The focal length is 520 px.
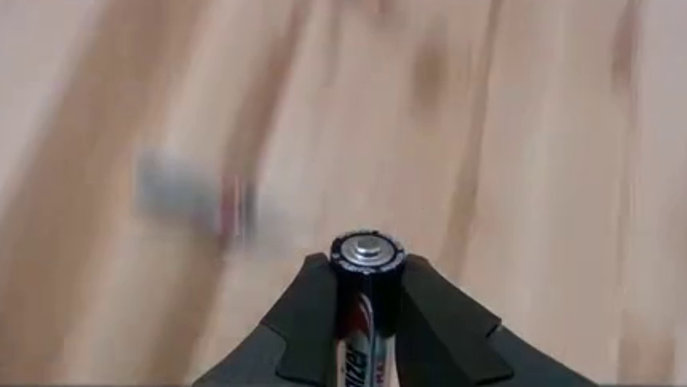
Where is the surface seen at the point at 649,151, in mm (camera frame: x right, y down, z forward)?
(165, -23, 285)

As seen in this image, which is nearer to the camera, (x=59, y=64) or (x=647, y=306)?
(x=59, y=64)

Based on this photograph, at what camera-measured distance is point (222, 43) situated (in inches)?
9.29

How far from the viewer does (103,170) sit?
206mm

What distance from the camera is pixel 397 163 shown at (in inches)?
9.49

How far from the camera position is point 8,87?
205 mm

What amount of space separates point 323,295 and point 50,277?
0.151m

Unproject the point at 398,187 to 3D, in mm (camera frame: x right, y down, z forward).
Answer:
(25, -3, 238)

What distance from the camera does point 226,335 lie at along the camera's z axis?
20.0 centimetres

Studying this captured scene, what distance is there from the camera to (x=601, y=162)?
27.4 centimetres

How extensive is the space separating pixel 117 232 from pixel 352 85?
12.4 centimetres

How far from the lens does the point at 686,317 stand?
0.845 feet

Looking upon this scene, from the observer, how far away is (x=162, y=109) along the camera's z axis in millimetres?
219

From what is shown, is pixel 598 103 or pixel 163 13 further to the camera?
pixel 598 103

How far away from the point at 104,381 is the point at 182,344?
0.098 ft

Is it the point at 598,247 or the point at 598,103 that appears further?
the point at 598,103

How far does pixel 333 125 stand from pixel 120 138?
0.303 ft

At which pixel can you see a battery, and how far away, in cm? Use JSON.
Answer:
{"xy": [361, 335], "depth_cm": 9.5}
